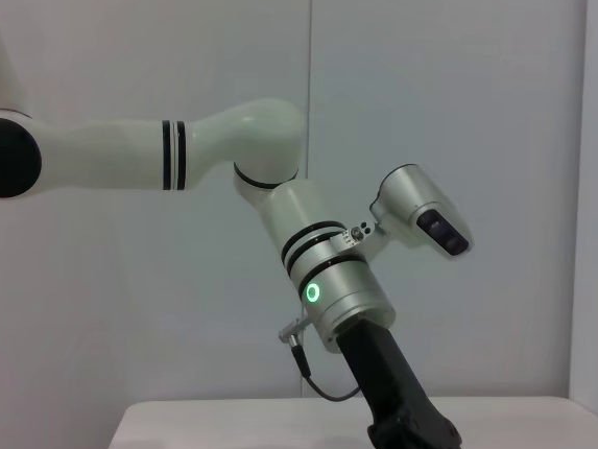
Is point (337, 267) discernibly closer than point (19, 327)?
Yes

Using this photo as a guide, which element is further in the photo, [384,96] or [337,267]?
[384,96]

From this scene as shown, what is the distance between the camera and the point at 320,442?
2.291 ft

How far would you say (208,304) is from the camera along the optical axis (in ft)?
2.60

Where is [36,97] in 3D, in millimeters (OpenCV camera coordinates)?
(-298, -144, 723)

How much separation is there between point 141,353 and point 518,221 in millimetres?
513

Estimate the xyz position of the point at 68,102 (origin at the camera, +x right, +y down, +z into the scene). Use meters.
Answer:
(-0.263, -0.139, 0.727)

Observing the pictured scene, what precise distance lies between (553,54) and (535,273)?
0.28 m

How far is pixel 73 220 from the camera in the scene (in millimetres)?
751

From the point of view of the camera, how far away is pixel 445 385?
2.822 feet

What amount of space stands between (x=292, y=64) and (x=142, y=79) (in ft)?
0.58

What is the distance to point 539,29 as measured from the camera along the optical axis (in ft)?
2.60

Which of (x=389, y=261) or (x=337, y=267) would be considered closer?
(x=337, y=267)

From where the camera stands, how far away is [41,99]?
2.374 ft

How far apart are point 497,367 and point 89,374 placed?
1.760 ft

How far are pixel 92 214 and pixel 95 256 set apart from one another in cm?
5.1

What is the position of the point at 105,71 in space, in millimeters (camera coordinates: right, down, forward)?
(-220, -174, 727)

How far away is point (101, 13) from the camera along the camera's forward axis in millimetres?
717

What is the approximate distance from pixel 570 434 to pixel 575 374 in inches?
5.20

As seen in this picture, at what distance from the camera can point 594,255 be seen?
82.2cm

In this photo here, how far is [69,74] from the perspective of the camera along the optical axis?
72.1 centimetres
